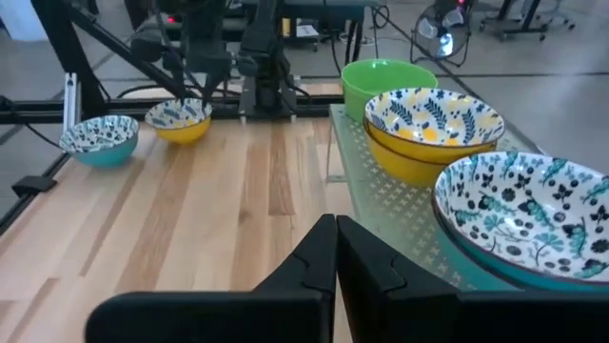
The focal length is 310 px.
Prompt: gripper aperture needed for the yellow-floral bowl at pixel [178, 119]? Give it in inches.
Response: about 4.7 in

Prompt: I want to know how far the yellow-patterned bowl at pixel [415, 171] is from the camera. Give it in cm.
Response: about 26.8 cm

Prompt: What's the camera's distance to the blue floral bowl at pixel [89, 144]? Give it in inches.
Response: about 21.3 in

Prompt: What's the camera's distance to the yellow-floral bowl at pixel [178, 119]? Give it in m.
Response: about 0.623 m

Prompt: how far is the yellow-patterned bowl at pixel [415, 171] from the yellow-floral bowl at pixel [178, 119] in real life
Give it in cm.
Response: about 51.2 cm

